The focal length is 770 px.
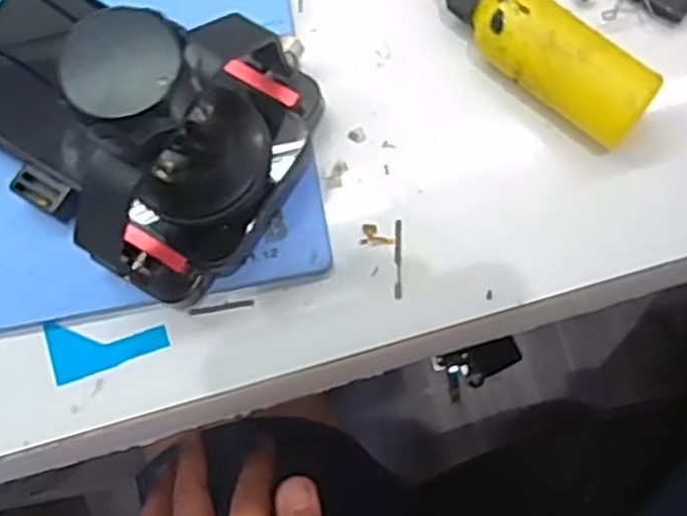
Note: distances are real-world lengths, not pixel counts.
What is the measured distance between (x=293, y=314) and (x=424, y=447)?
77.2cm

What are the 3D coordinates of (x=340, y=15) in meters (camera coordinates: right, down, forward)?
(0.001, -0.112, 0.356)

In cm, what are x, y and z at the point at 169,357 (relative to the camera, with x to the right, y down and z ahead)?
(-7.0, 4.1, 33.1)

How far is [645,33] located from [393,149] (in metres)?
0.128

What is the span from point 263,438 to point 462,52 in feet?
0.824

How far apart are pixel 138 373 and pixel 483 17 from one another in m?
0.206

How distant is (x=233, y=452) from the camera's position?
1.496ft

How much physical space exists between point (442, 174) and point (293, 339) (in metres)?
0.095

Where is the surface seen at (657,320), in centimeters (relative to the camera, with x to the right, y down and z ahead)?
(43.9, 8.6, 103.7)

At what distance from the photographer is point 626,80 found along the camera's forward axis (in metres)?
0.298

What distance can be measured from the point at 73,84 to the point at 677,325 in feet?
3.216

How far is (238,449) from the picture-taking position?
0.456m

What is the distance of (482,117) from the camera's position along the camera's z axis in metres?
0.338

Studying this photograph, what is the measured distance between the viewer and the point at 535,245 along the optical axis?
32.4 cm

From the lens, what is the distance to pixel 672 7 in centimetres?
33.0

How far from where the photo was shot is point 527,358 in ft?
3.516

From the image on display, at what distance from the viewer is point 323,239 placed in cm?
32.8

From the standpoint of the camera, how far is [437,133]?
1.114ft
